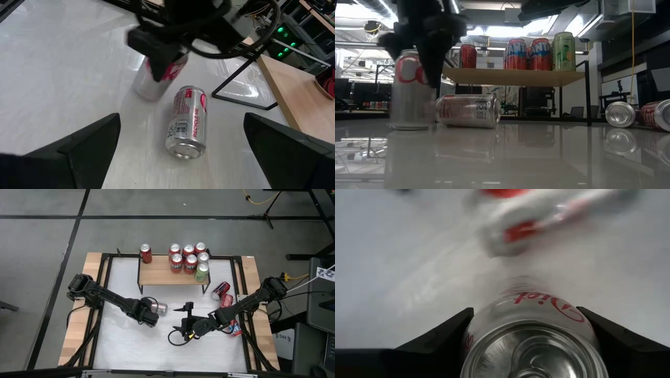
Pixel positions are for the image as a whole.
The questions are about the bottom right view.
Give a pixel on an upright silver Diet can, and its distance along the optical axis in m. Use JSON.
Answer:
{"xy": [534, 346], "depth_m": 0.069}

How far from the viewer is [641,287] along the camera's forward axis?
171 mm

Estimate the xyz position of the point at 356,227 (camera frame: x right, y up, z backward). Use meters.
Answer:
(-0.158, 0.062, -0.179)

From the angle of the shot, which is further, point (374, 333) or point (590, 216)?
point (374, 333)

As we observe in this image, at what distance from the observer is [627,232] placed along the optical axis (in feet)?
0.539

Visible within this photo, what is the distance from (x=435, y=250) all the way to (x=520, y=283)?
96mm

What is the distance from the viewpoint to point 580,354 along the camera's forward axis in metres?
0.066

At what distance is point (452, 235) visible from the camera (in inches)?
6.88

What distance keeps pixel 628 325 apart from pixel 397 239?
0.263m

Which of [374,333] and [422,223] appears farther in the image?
[374,333]

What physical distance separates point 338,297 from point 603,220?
0.300 meters

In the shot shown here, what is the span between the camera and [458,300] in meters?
0.185

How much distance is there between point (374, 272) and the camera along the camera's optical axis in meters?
0.186

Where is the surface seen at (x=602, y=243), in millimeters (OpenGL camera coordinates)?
(98, 41, -167)

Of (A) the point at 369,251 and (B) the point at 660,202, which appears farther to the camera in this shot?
(A) the point at 369,251

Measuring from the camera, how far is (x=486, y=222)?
171mm

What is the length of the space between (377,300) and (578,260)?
0.737 feet

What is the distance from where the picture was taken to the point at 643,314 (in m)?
0.175
